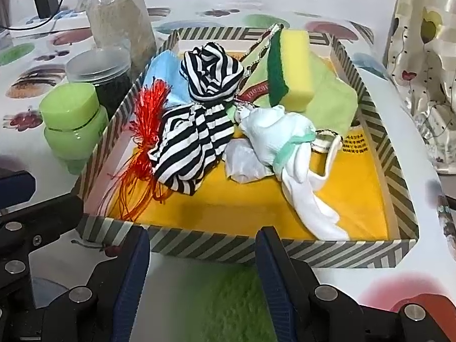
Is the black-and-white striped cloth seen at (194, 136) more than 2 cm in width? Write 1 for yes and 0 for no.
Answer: 1
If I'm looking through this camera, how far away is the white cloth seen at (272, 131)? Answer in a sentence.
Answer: The camera is 20.0 cm from the white cloth seen at (272, 131).
